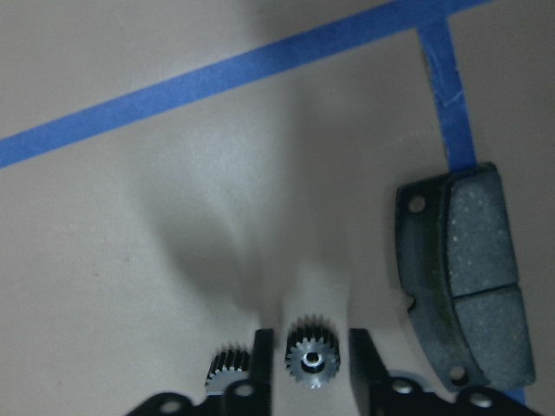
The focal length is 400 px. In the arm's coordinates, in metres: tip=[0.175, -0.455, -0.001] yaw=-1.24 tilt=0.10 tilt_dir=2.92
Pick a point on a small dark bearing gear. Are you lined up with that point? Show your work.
Small dark bearing gear: at (313, 355)
Going straight down, the gripper lands at: (311, 353)
Gap right in the picture: about 0.001 m
Gap up in the picture: about 0.001 m
Picture right, in the arm's axes = (cos(yaw), sin(yaw)) = (cos(-1.24), sin(-1.24)) = (0.325, -0.946)
Picture up, in the arm's axes = (-sin(yaw), cos(yaw)) = (0.946, 0.325)
Move = gap right * picture right + gap up * picture up = 0.001 * (0.325, -0.946) + 0.001 * (0.946, 0.325) = (0.001, -0.001) m
Target = tip + move = (0.175, -0.455) + (0.001, -0.001) = (0.176, -0.456) m
Distance to move = sqrt(0.001^2 + (-0.001)^2) = 0.001 m
Lined up (within 0.02 m)? 0.001 < 0.02, so yes
